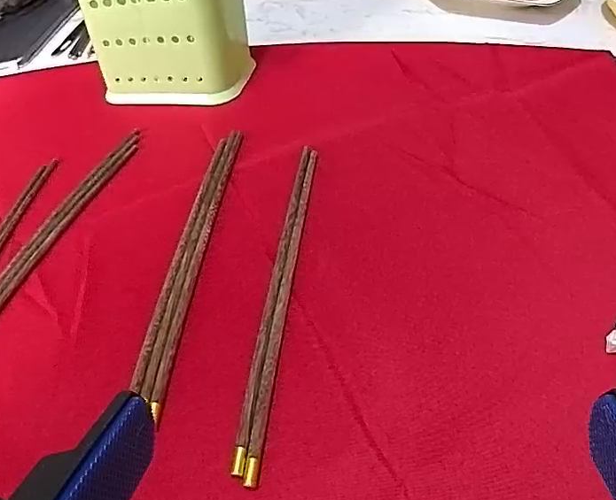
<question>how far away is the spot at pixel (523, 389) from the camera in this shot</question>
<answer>As far as I can tell, the spot at pixel (523, 389) is 27.7 centimeters from the camera.</answer>
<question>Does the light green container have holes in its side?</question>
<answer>Yes, there are rows of small holes in its side.</answer>
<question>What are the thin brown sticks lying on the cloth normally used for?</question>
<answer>Picking up and eating food</answer>
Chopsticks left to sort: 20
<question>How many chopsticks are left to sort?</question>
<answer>There are 20 chopsticks left to sort.</answer>
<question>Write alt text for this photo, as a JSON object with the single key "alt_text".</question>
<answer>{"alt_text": "Brown chopsticks with gold ends laid in groups on a red cloth, with a light green perforated holder behind them."}</answer>
